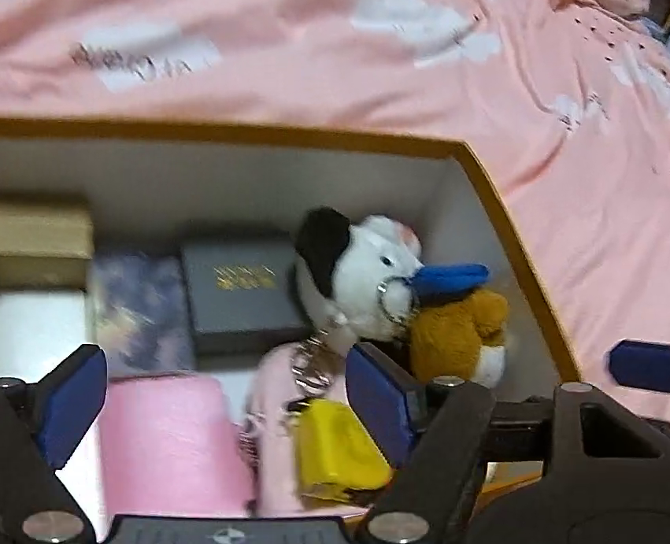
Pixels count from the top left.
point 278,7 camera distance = 0.591 metres
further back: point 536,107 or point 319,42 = Point 536,107
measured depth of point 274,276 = 0.364 metres
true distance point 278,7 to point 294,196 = 0.320 metres
